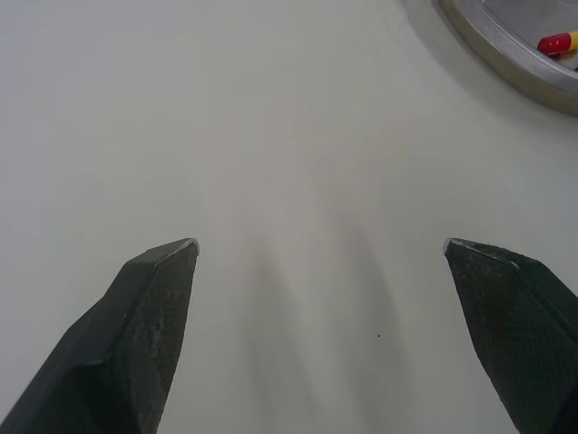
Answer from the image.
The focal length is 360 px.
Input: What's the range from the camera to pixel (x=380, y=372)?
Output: 12.7 cm
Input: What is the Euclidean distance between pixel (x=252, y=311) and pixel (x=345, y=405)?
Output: 4.7 cm
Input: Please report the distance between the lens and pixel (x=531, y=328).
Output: 6.6 cm
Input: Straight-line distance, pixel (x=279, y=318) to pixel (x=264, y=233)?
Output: 3.5 cm
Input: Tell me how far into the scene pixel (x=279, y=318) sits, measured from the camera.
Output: 13.8 cm
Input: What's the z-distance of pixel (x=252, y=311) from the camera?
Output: 14.0 cm
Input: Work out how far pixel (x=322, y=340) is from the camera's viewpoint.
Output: 13.3 cm
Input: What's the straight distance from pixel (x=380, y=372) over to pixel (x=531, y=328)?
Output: 7.1 cm
